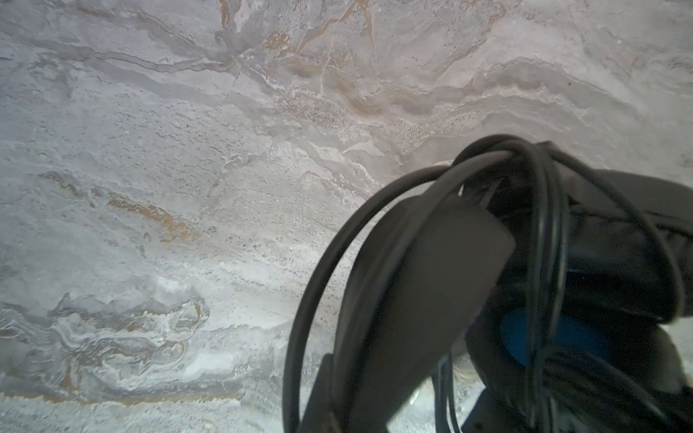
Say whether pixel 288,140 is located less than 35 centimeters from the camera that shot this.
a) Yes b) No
a
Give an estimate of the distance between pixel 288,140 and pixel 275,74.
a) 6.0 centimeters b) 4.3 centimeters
a
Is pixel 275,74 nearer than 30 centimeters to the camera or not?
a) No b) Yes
b
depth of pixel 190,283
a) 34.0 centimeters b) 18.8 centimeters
b
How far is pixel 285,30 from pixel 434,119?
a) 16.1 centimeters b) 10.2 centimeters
a
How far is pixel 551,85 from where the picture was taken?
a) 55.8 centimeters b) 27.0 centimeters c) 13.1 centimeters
b
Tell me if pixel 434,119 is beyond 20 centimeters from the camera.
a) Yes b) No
a
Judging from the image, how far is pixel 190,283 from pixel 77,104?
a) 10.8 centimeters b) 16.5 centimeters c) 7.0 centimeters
b
